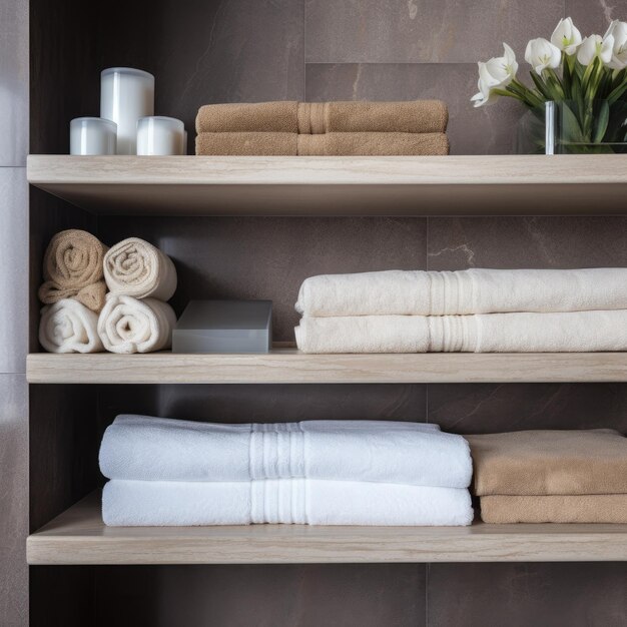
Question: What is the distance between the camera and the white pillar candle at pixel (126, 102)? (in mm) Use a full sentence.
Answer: The camera is separated from the white pillar candle at pixel (126, 102) by 1277 mm.

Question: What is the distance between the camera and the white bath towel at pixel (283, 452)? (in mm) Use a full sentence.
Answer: The camera is separated from the white bath towel at pixel (283, 452) by 1196 mm.

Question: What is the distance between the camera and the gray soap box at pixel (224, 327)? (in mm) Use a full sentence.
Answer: The camera is separated from the gray soap box at pixel (224, 327) by 1232 mm.

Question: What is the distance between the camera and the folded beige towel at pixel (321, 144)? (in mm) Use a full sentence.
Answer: The camera is separated from the folded beige towel at pixel (321, 144) by 1186 mm.

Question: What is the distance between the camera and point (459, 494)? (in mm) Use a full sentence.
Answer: The camera is separated from point (459, 494) by 1200 mm.

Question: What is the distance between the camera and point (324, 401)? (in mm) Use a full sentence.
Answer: The camera is separated from point (324, 401) by 1403 mm.

